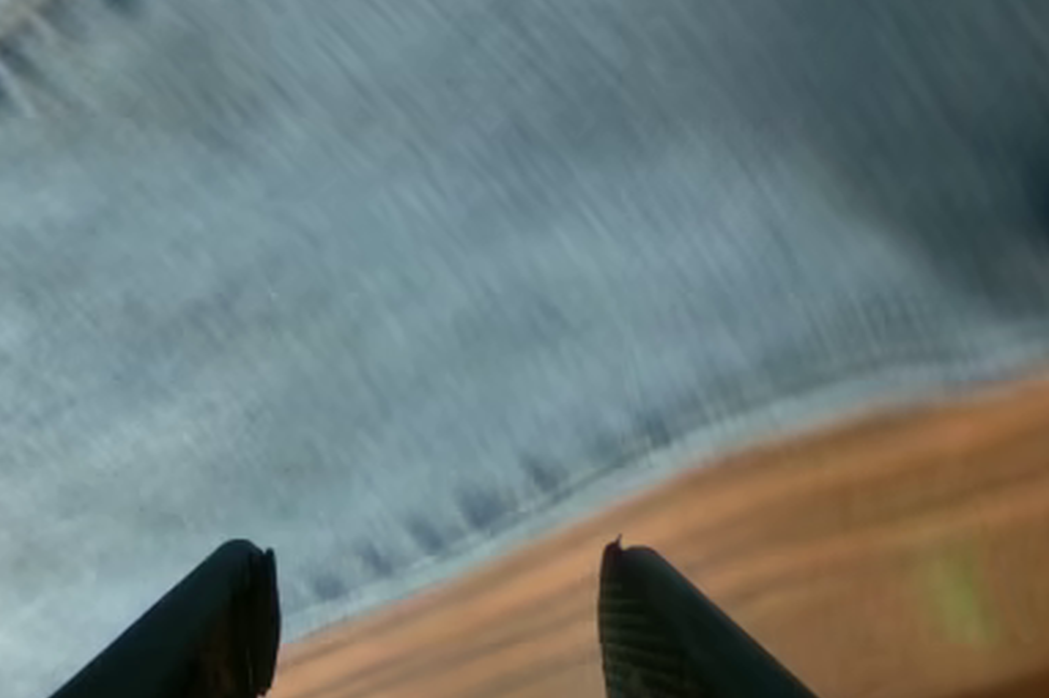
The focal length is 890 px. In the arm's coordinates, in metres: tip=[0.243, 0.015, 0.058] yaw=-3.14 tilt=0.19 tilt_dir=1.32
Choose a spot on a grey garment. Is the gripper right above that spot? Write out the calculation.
Grey garment: at (486, 132)
Where the gripper would land: (459, 225)
Gap right in the image ~ 0.004 m
Gap up in the image ~ 0.018 m
Image right, in the arm's axes = (cos(yaw), sin(yaw)) = (cos(-3.14), sin(-3.14)) = (-1.000, -0.002)
Image up, in the arm's axes = (-sin(yaw), cos(yaw)) = (0.002, -1.000)
Move = gap right * image right + gap up * image up = 0.004 * (-1.000, -0.002) + 0.018 * (0.002, -1.000) = (-0.004, -0.018) m
Goal = tip + move = (0.243, 0.015) + (-0.004, -0.018) = (0.239, -0.003) m
Length of the move = sqrt((-0.004)**2 + (-0.018)**2) = 0.018 m
Lined up (within 0.02 m)? 0.018 < 0.02, so yes
